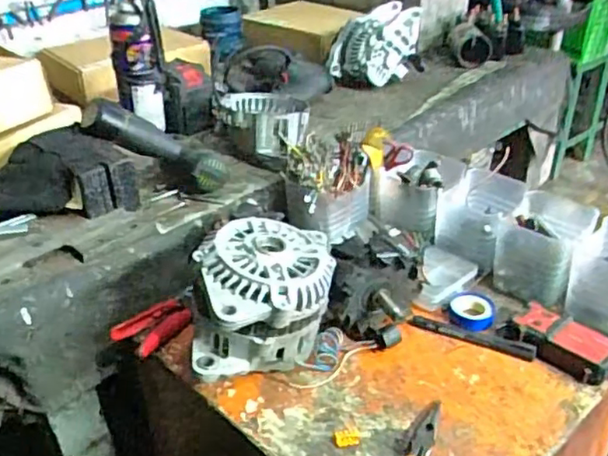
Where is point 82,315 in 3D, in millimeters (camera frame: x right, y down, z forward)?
(-254, 100, 709)

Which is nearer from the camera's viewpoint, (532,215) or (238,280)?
(238,280)

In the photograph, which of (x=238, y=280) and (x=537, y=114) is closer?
(x=238, y=280)

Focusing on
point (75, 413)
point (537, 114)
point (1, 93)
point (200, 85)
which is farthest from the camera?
point (537, 114)

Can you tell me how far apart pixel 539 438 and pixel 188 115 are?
2.342ft

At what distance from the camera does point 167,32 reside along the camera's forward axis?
1.349 metres

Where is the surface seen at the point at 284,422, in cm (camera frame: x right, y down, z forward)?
(-1.9, 18.9, 61.0)

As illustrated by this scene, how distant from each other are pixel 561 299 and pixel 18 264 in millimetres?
622

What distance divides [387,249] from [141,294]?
0.299m

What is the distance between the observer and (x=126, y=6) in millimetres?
887

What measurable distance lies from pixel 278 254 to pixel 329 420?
0.170m

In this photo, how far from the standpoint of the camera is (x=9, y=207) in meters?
0.716

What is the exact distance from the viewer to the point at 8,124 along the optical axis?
34.35 inches

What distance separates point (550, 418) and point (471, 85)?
78.2cm

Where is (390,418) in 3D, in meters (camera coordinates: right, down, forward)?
(0.084, 0.185, 0.611)

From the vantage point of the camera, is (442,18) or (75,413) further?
(442,18)

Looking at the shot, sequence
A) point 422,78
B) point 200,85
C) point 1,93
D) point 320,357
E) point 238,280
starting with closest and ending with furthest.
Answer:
point 238,280 → point 320,357 → point 1,93 → point 200,85 → point 422,78

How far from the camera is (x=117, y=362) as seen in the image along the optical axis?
0.752 m

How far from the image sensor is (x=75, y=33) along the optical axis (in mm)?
1327

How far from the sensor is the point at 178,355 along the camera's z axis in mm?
706

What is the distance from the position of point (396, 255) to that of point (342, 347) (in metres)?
0.117

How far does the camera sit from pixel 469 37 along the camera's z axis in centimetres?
132.8

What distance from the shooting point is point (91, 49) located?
4.293 feet
